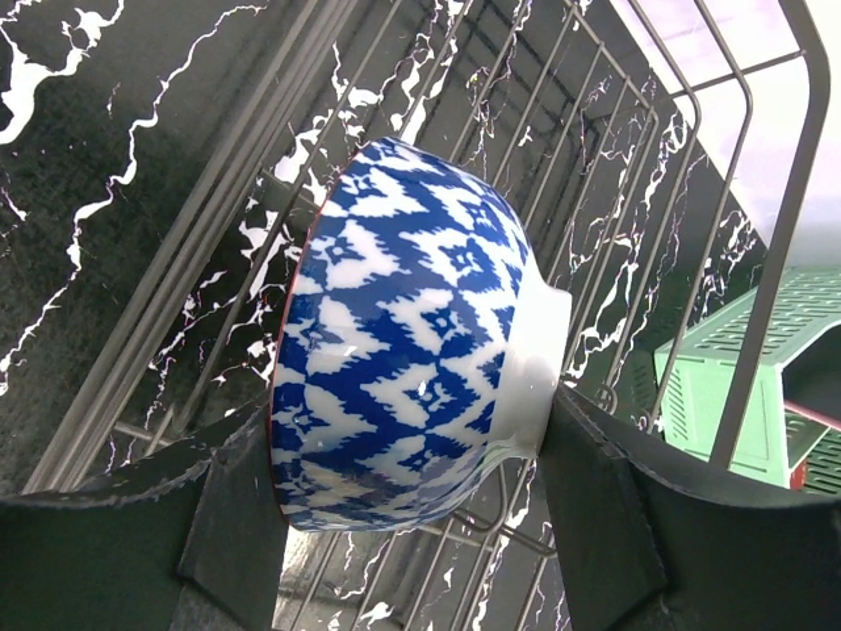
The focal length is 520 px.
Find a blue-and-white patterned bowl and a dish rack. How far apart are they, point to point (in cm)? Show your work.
Blue-and-white patterned bowl: at (422, 345), depth: about 10.5 cm
Dish rack: at (480, 568), depth: about 31.5 cm
Gap in the image plane: about 15.1 cm
Depth gap = 31.5 - 10.5 = 21.0 cm
Total distance = sqrt(gap in the image plane^2 + depth gap^2) = sqrt(15.1^2 + 21.0^2) = 25.9 cm
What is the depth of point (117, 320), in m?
0.198
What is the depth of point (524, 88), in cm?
31.1
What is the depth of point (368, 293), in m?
0.104
